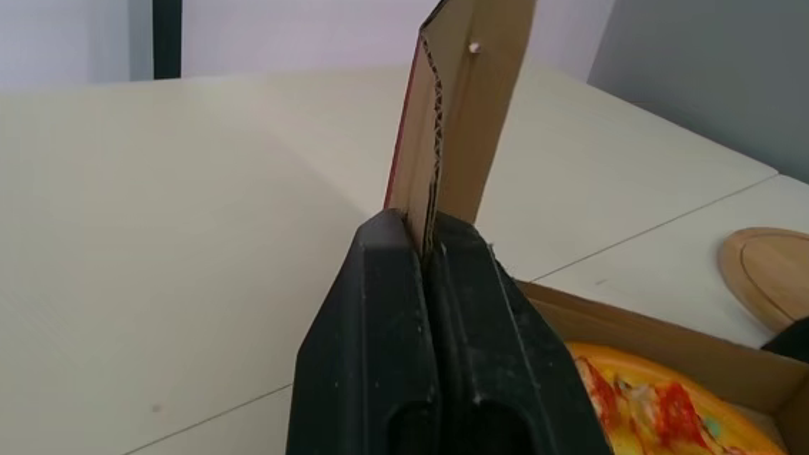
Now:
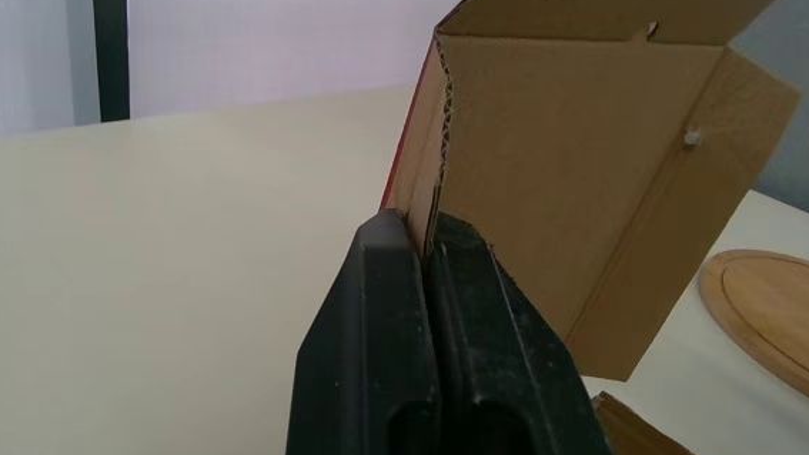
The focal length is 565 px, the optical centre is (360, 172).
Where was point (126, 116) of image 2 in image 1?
[177, 75]
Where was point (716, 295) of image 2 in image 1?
[736, 270]
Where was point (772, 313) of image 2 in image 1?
[792, 290]
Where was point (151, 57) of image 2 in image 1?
[203, 26]
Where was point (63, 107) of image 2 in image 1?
[120, 69]
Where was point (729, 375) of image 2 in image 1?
[738, 342]
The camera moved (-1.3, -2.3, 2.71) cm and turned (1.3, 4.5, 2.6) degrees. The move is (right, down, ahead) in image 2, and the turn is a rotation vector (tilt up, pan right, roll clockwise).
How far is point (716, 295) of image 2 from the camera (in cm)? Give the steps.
Same point in image 1: (736, 270)
Lens distortion: small
Without the rotation = (736, 270) rotated by (-1.3, -4.5, -2.6) degrees = (680, 263)
Shift in x = 680 - 716 = -36 px
Pixels from centre = 680 - 360 = 320 px
Depth = (focal length × move right - pixels from centre × move ahead) / shift = (565 × (-1.3) - 320 × 2.71) / (-36) = (-734.5 - 867.2) / (-36) = -1601.7 / (-36) = 44.5 cm
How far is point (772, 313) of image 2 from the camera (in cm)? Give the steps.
Same point in image 1: (792, 290)
Lens distortion: small
Without the rotation = (792, 290) rotated by (-1.3, -4.5, -2.6) degrees = (732, 279)
Shift in x = 732 - 772 = -40 px
Pixels from centre = 732 - 360 = 372 px
Depth = (focal length × move right - pixels from centre × move ahead) / shift = (565 × (-1.3) - 372 × 2.71) / (-40) = (-734.5 - 1008.12) / (-40) = -1742.62 / (-40) = 43.6 cm
